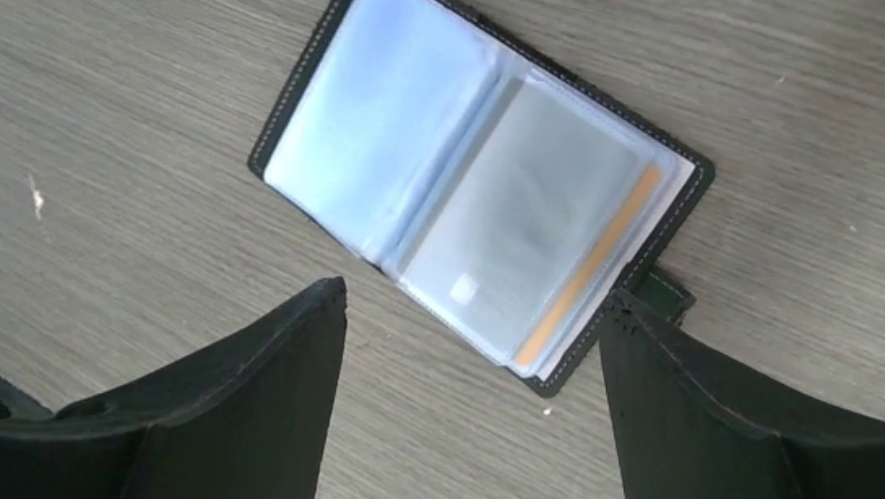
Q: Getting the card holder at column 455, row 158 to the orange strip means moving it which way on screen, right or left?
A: right
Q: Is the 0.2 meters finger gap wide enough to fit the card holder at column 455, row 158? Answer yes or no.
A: yes
